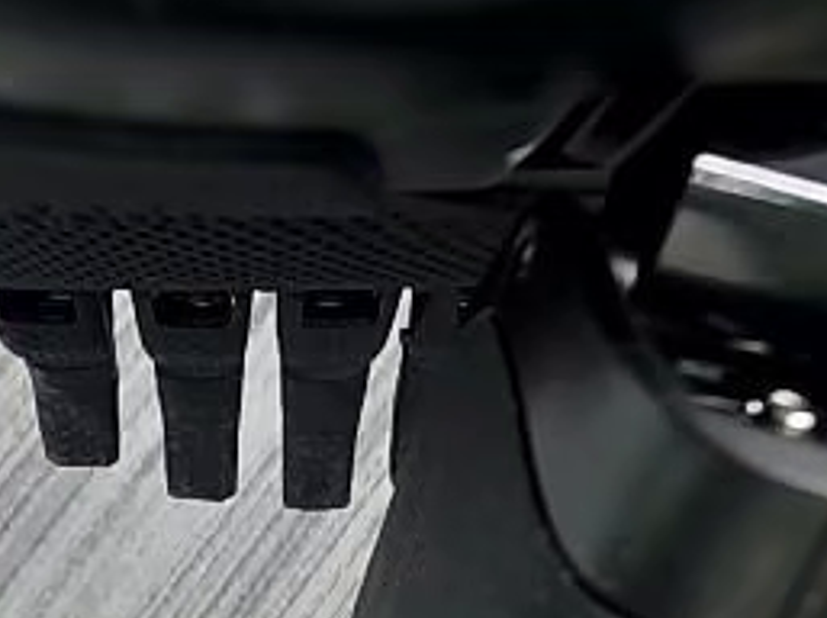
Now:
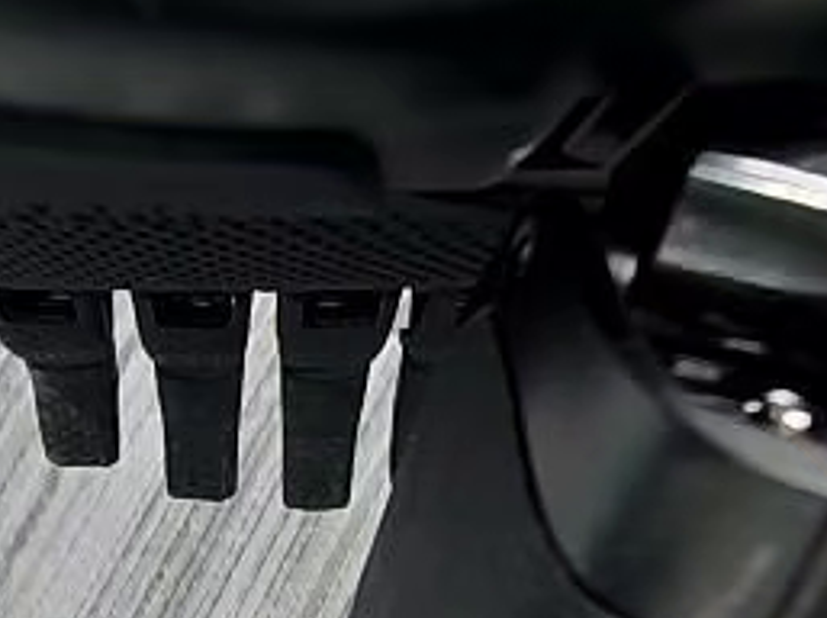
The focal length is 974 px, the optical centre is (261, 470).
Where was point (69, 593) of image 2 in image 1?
[188, 523]
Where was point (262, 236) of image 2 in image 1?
on the gripper
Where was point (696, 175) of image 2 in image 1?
on the gripper
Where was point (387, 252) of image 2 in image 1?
on the gripper
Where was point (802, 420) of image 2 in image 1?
on the gripper
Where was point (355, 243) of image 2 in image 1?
on the gripper
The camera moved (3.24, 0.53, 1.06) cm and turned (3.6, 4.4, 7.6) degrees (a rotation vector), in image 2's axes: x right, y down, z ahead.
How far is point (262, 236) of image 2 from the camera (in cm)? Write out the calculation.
In image 1: it moves with the camera, so can't triangulate
Depth: about 7.9 cm
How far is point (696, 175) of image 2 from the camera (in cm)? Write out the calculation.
In image 1: it moves with the camera, so can't triangulate
Depth: about 5.7 cm
